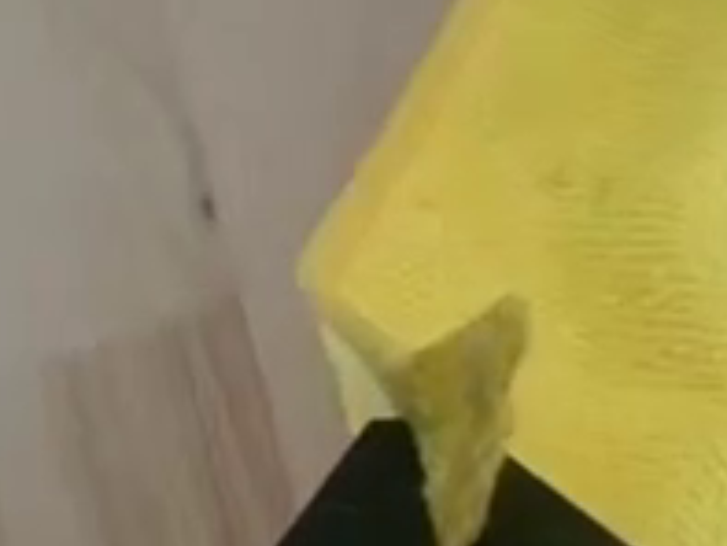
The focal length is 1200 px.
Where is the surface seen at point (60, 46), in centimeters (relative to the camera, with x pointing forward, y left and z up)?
(20.6, 5.3, 3.9)

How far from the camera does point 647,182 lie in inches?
6.66

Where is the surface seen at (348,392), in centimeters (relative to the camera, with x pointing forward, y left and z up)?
(17.9, 0.2, -1.8)

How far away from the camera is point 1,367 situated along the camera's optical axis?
195 mm

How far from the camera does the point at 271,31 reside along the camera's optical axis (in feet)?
0.648

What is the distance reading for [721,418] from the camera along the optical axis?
159 mm

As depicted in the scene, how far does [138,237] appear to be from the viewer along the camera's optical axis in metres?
0.194

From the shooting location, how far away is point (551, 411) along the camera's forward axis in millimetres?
165

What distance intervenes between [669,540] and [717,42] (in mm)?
70

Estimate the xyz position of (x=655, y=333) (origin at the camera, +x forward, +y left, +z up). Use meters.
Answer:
(0.164, -0.039, -0.008)

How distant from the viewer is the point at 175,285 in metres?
0.191

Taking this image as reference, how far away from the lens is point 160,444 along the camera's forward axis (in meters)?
0.185

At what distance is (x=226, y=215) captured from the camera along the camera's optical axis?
192 millimetres

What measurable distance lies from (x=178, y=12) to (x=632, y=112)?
79 millimetres

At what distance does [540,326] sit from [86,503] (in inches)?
2.97
